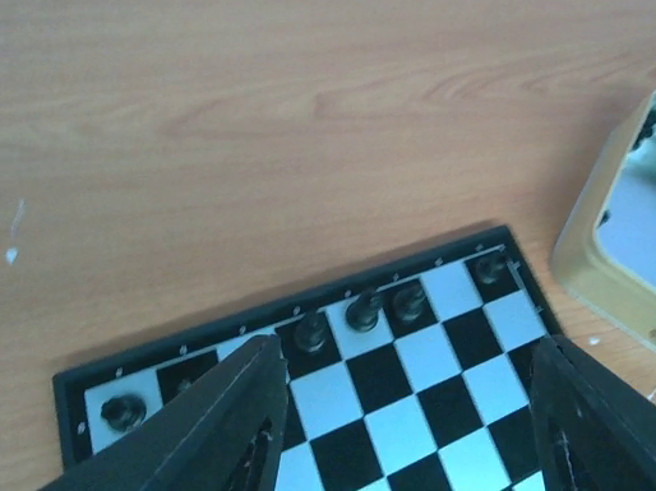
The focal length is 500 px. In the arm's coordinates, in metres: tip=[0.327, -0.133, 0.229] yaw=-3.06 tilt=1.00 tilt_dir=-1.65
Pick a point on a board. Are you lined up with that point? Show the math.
Board: pixel (416, 404)
Where the gripper would land if it went straight down: (319, 443)
Offset right in the image ≈ 0.053 m
Offset up in the image ≈ 0.021 m
Image right, in the arm's axes = (cos(yaw), sin(yaw)) = (cos(-3.06), sin(-3.06)) = (-0.997, -0.082)
Image up, in the arm's axes = (-sin(yaw), cos(yaw)) = (0.082, -0.997)
Move = offset right · image right + offset up · image up = 0.053 · (-0.997, -0.082) + 0.021 · (0.082, -0.997) = (-0.051, -0.025) m
Target = tip + move = (0.327, -0.133) + (-0.051, -0.025) = (0.276, -0.158) m
Distance to move = √((-0.051)² + (-0.025)²) = 0.057 m
Lined up (within 0.02 m)? 0.057 ≥ 0.02, so no
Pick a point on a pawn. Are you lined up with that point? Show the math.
Pawn: pixel (363, 313)
Where the gripper would land if it went straight down: (319, 443)
Offset right in the image ≈ 0.018 m
Offset up in the image ≈ 0.067 m
Image right, in the arm's axes = (cos(yaw), sin(yaw)) = (cos(-3.06), sin(-3.06)) = (-0.997, -0.082)
Image up, in the arm's axes = (-sin(yaw), cos(yaw)) = (0.082, -0.997)
Move = offset right · image right + offset up · image up = 0.018 · (-0.997, -0.082) + 0.067 · (0.082, -0.997) = (-0.012, -0.068) m
Target = tip + move = (0.327, -0.133) + (-0.012, -0.068) = (0.315, -0.201) m
Distance to move = √((-0.012)² + (-0.068)²) = 0.069 m
Lined up (within 0.02 m)? 0.069 ≥ 0.02, so no
